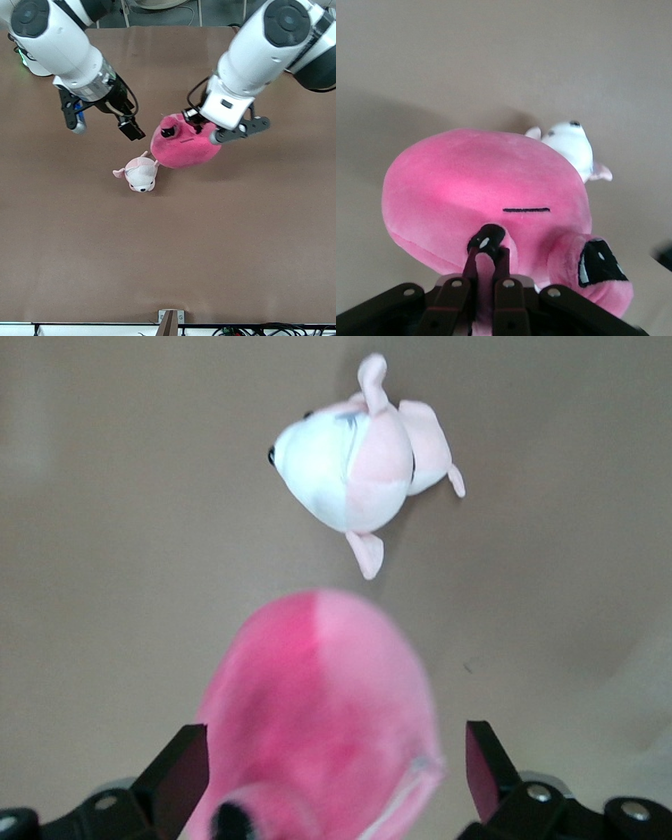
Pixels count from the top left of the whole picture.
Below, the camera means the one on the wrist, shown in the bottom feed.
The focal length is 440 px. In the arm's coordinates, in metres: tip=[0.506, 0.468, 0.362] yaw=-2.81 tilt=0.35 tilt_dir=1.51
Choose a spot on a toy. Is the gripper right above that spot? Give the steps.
Toy: at (325, 715)
Going straight down, the gripper lands at: (360, 634)
Offset right in the image ≈ -0.010 m
Offset up in the image ≈ -0.016 m
Image right, in the arm's axes = (cos(yaw), sin(yaw)) = (cos(-2.81), sin(-2.81)) = (-0.946, -0.326)
Image up, in the arm's axes = (-sin(yaw), cos(yaw)) = (0.326, -0.946)
Move = offset right × image right + offset up × image up = -0.010 × (-0.946, -0.326) + (-0.016) × (0.326, -0.946) = (0.004, 0.018) m
New position = tip + move = (0.506, 0.468) + (0.004, 0.018) = (0.510, 0.486) m
Distance to move = √(0.004² + 0.018²) = 0.018 m
Lined up (within 0.02 m)? 0.018 < 0.02, so yes
